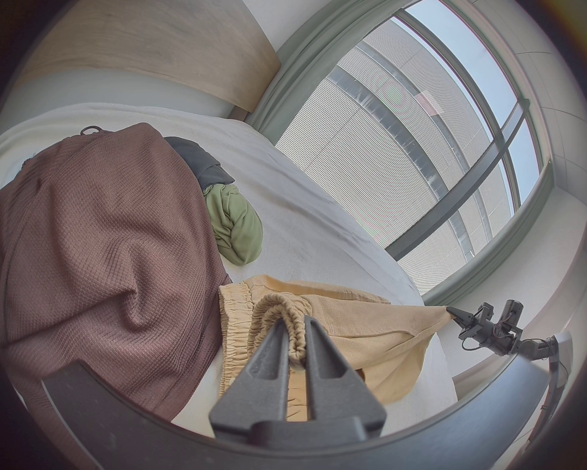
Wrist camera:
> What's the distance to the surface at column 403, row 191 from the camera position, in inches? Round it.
That's 43 in.
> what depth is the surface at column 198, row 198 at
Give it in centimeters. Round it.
Roughly 18 cm from the viewpoint.
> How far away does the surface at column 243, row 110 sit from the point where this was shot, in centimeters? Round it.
Its depth is about 81 cm.
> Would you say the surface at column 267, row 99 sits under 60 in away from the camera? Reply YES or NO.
YES
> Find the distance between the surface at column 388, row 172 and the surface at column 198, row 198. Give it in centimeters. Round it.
~129 cm
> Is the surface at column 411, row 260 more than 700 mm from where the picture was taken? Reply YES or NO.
YES
